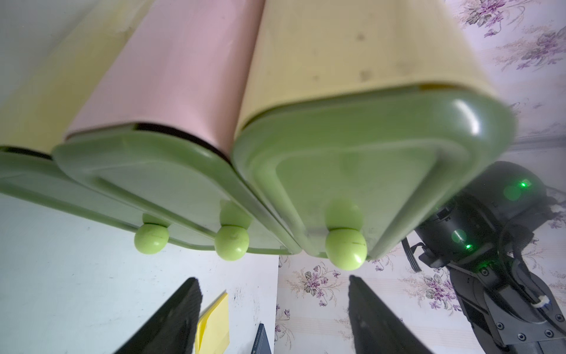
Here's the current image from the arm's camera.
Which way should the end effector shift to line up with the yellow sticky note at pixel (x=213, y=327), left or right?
left
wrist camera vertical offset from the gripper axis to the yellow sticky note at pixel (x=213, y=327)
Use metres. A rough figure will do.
0.23 down
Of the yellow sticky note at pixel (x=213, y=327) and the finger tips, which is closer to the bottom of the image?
the yellow sticky note at pixel (x=213, y=327)
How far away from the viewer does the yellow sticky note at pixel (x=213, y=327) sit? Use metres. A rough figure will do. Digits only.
0.29
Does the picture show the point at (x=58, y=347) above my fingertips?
no
